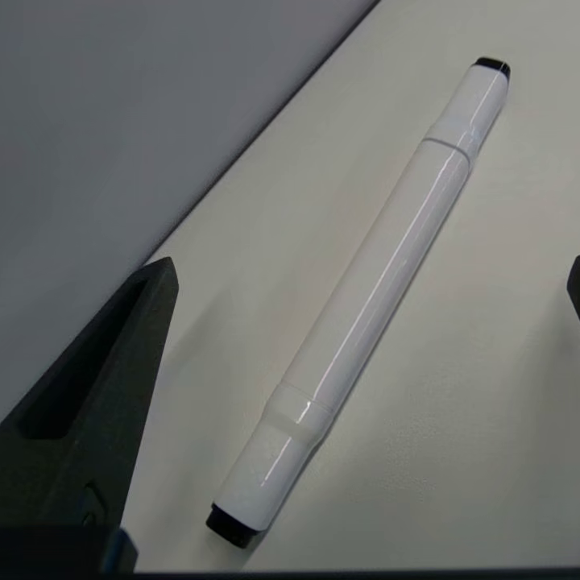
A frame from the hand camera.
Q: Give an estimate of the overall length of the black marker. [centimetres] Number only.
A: 15.8
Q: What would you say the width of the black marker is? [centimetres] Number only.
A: 1.8
